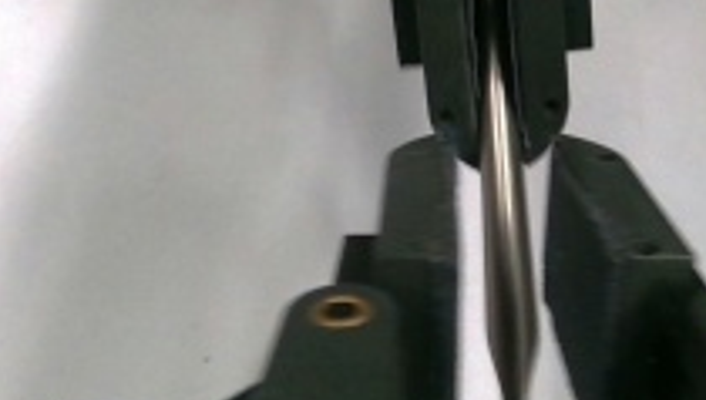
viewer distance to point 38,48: 8 in.
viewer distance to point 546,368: 6 in.
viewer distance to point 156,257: 7 in.
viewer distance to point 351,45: 8 in.
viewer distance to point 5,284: 7 in.
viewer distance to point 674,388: 3 in.
